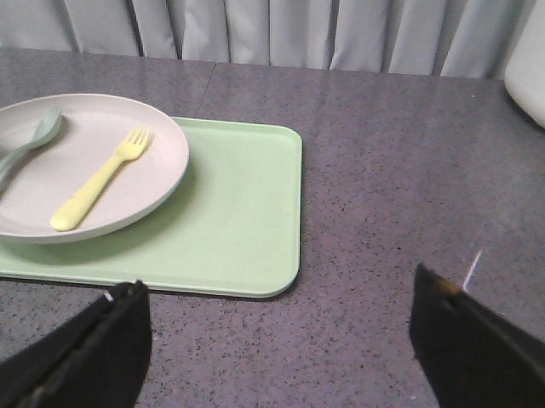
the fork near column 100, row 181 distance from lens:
0.446 m
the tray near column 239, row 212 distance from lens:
0.421 m
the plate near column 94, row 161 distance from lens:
0.476 m
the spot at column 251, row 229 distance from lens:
0.404 m
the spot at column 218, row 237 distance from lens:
0.394 m
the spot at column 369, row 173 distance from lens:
0.485 m
